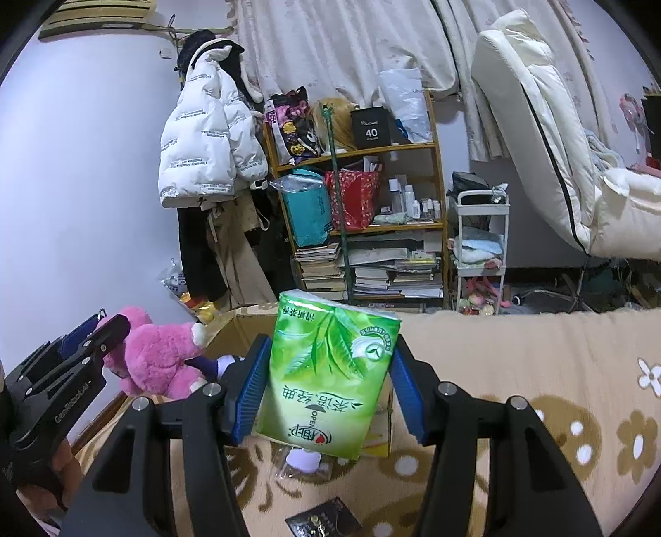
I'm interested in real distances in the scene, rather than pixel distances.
Euclidean the spot at 547,259–the spot at 461,245 = 0.779 m
further back: the spot at 461,329 or the spot at 394,249 = the spot at 394,249
dist the spot at 461,329 to the spot at 394,249 = 0.721 m
camera-to-spot at 385,215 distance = 1.047 m
